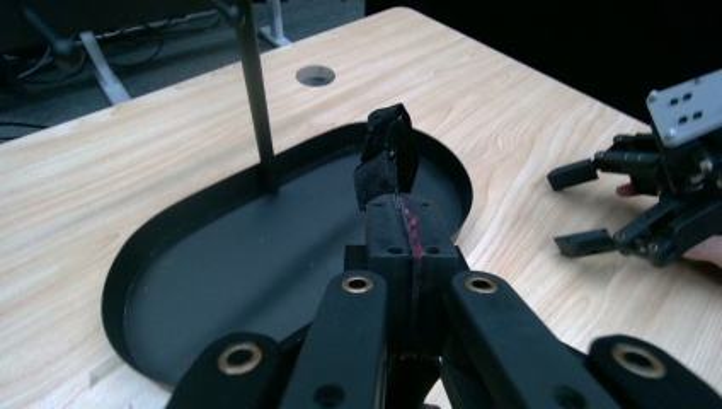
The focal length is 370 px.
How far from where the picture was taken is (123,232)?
0.300 m

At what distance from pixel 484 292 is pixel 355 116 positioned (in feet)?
1.203

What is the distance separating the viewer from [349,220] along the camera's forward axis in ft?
1.048

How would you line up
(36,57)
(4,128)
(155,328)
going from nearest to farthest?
(155,328) < (4,128) < (36,57)

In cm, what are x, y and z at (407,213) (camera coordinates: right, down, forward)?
(1.3, 0.3, 10.4)

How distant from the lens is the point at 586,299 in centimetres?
28.9

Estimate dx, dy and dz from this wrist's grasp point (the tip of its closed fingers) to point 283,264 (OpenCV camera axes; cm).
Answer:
(-7.0, 3.9, 17.4)

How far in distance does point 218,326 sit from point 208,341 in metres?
0.011

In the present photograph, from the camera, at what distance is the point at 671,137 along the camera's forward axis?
0.242m

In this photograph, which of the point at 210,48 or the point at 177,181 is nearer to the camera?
the point at 177,181

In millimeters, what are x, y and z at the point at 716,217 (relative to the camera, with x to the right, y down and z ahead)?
(243, 8, 252)

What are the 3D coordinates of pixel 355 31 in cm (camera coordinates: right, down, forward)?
(-0.9, -25.9, 55.0)

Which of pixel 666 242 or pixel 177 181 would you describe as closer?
pixel 666 242

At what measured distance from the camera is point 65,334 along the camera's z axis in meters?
0.246

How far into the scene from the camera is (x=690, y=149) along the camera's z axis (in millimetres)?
245

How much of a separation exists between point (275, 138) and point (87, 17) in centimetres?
23.2

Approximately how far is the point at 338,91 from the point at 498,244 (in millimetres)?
260

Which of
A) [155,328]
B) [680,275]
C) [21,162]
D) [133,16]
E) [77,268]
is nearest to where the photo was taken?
[133,16]

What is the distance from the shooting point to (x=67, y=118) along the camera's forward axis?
1.359 metres

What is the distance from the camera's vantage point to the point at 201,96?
424mm

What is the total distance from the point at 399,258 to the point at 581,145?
0.415 m

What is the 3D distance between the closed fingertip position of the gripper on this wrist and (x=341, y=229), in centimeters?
20.2

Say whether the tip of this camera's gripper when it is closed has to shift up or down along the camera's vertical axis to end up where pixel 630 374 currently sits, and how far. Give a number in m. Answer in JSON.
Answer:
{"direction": "down", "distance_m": 0.017}

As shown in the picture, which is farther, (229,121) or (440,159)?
(229,121)

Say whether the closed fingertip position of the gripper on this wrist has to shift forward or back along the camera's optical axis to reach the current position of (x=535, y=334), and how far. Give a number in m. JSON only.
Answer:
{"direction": "back", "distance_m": 0.055}

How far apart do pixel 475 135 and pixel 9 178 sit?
1.484 feet

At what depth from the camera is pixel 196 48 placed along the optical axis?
173.6cm
